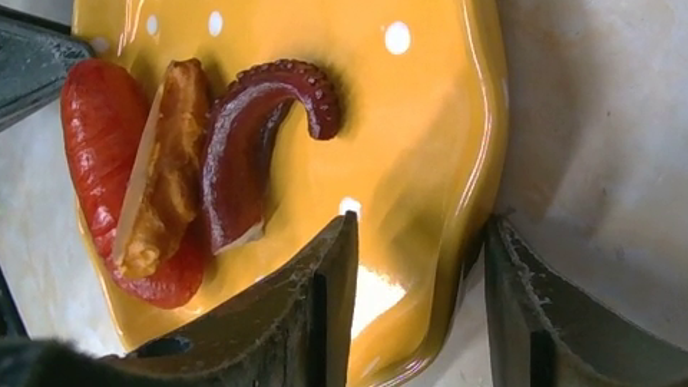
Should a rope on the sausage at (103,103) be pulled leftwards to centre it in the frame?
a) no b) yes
a
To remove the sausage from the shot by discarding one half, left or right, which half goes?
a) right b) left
b
